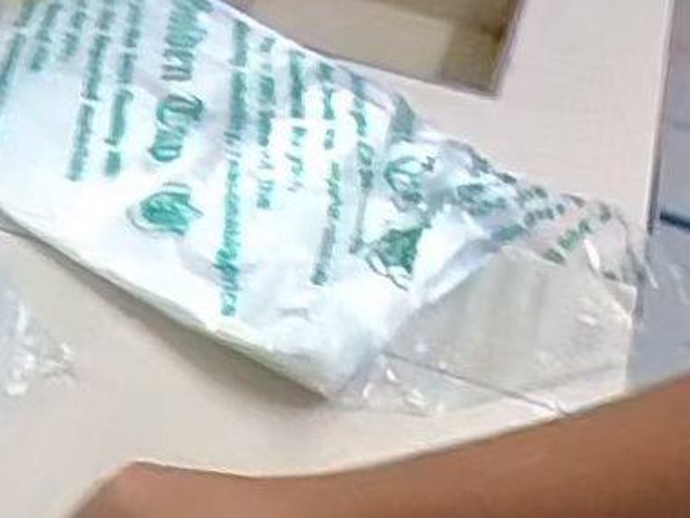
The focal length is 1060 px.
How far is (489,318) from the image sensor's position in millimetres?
685

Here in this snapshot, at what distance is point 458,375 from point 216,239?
17.0 centimetres

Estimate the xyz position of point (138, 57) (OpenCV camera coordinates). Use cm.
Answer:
(-15.4, -15.1, 77.9)

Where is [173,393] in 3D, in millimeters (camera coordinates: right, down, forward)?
(-100, 78, 610)

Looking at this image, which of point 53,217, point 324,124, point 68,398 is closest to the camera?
point 68,398

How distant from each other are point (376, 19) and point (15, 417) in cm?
106.0

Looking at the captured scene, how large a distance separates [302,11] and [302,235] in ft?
2.966

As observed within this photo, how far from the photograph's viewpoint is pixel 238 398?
612 mm

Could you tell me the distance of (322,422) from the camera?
61.5cm

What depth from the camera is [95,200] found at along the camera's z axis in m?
0.684

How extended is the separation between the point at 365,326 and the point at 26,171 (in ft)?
0.815

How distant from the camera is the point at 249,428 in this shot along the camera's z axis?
0.608 m

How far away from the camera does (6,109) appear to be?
2.388ft

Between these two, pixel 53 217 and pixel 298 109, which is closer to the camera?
pixel 53 217

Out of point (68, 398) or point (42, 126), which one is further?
point (42, 126)

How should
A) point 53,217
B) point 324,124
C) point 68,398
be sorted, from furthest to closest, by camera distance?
point 324,124
point 53,217
point 68,398

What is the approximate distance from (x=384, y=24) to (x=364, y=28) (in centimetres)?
3.0

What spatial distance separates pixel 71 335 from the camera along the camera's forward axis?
616 mm

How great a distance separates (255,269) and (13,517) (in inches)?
8.02

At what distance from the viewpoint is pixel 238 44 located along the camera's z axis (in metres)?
0.805

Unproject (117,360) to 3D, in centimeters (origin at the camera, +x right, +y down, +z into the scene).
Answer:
(-13.4, 6.0, 61.3)

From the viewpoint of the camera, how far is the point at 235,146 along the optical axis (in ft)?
2.369

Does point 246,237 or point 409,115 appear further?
point 409,115
